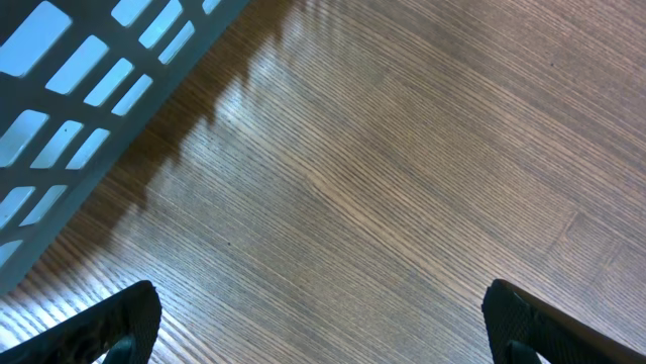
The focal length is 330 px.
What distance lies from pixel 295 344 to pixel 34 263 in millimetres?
181

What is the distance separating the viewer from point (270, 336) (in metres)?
0.214

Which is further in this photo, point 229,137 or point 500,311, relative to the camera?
point 229,137

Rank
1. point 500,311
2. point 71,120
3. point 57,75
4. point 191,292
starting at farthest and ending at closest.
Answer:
point 191,292
point 71,120
point 57,75
point 500,311

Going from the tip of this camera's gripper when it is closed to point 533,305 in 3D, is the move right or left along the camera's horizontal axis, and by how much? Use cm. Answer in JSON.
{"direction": "right", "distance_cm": 4.9}

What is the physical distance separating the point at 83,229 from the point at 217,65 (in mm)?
143

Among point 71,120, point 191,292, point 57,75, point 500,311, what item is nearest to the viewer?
point 500,311

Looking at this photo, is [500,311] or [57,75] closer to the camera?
[500,311]

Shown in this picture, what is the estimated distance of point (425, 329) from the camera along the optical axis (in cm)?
21.6

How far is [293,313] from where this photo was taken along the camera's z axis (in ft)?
0.707

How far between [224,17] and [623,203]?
0.977ft

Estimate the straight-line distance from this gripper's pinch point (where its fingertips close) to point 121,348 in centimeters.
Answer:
5.3

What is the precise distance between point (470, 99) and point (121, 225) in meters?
0.254

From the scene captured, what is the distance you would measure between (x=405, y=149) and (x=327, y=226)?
0.075m

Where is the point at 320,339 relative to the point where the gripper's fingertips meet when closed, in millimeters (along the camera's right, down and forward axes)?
(-2, 69, 119)

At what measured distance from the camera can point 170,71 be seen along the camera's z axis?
0.634 ft

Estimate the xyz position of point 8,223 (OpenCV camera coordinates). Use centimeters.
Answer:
(-15.4, 2.0, 15.8)

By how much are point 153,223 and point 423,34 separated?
0.746 feet

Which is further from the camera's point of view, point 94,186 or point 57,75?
point 94,186

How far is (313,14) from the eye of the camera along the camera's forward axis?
0.231 metres

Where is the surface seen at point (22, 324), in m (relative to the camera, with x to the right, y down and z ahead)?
(-0.197, 0.092, 0.212)

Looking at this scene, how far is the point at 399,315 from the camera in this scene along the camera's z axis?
0.217 meters

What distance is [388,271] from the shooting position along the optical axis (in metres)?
0.219

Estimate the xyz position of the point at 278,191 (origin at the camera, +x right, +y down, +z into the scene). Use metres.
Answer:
(-0.031, 0.006, 0.221)

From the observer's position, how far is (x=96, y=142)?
0.587 ft

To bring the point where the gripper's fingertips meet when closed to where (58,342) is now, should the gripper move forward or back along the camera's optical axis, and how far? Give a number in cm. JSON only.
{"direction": "back", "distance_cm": 3.4}

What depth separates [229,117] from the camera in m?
0.225
